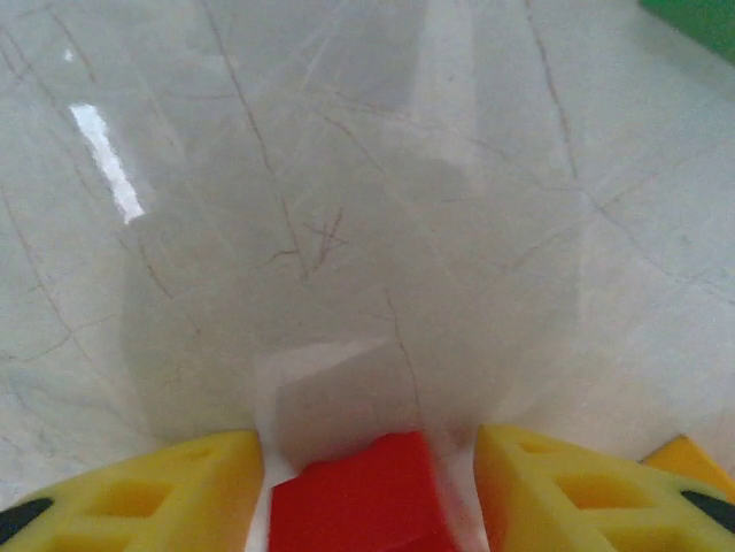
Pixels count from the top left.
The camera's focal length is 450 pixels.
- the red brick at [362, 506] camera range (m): 0.08
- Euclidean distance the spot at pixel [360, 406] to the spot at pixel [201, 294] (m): 0.04
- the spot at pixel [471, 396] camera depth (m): 0.09
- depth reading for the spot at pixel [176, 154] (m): 0.06
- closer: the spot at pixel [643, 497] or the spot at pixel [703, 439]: spot at pixel [643, 497]
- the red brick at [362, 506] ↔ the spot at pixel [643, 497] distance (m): 0.04
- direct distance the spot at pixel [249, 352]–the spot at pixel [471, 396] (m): 0.04
